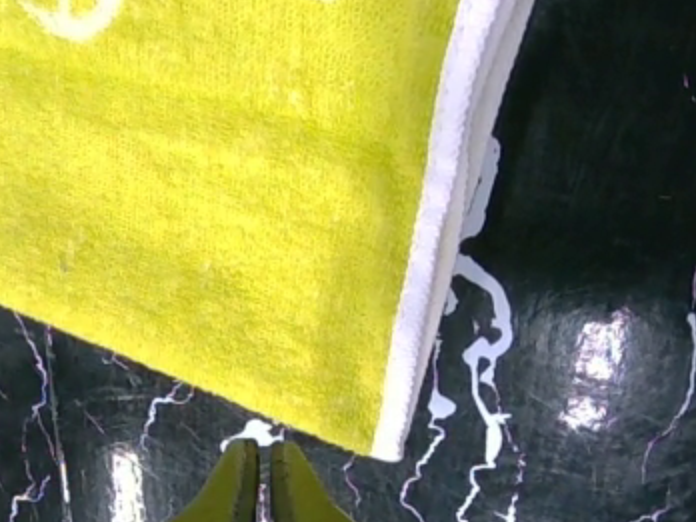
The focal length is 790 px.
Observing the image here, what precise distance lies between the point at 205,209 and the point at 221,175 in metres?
0.01

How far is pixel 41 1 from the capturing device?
18.7cm

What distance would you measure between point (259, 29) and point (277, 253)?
50 mm

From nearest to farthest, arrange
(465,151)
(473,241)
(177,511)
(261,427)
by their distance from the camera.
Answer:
(177,511)
(465,151)
(473,241)
(261,427)

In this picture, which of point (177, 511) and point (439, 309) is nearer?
point (177, 511)

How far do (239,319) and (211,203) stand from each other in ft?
0.10

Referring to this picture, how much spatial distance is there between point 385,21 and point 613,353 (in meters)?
0.09

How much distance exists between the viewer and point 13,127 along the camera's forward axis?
20.4 centimetres

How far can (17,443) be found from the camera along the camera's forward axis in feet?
0.87

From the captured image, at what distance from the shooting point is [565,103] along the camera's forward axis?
0.567ft

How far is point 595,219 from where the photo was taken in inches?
6.98

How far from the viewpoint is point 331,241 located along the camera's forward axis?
0.18m

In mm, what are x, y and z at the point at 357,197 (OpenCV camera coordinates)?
(2, -14, 177)

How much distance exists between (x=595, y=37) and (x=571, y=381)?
0.251 feet

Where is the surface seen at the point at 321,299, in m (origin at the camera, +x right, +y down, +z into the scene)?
(-0.007, 0.009, 0.187)

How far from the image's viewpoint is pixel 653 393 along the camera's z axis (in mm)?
184

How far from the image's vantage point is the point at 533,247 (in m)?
0.18

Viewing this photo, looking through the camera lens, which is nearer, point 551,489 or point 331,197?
point 331,197

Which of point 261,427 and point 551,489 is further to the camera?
point 261,427

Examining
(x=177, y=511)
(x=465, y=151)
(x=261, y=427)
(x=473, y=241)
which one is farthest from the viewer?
(x=261, y=427)

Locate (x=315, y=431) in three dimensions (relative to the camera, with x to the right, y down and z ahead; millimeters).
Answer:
(-8, 42, 193)

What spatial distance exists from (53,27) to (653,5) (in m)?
0.13

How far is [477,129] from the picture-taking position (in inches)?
6.69
